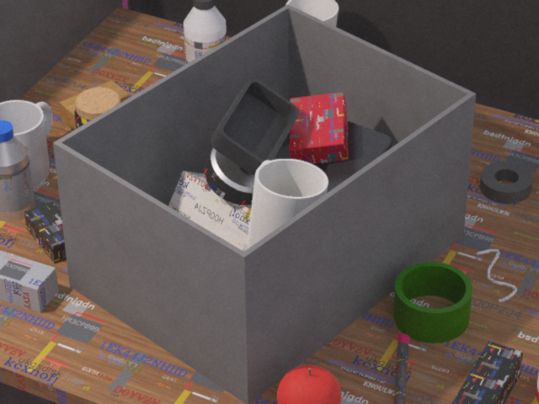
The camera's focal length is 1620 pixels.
> Measure how far the spot at x=77, y=187 and the tray at x=254, y=126 are from each other. Use a full sentence.
Going straight from the spot at x=77, y=187 to the tray at x=254, y=126 covers 0.8 ft.
> Estimate the distance from the camera to the box at x=320, y=129. Use a full sentence.
The box at x=320, y=129 appears at a camera distance of 6.4 ft.
> distance from camera to the spot at x=126, y=269? Tell me briefly.
The spot at x=126, y=269 sits 6.1 ft from the camera.
> Do you think the spot at x=77, y=187 or the spot at x=124, y=96 is closer to the camera? Use a full sentence.
The spot at x=77, y=187 and the spot at x=124, y=96 differ in depth, and the closer of them is the spot at x=77, y=187.
> is the spot at x=173, y=15 behind the spot at x=324, y=56 depth-wise
yes
> Q: distance between the spot at x=126, y=269 and the spot at x=173, y=15? Use a full sentence.
A straight line from the spot at x=126, y=269 to the spot at x=173, y=15 would be 2.5 ft long.
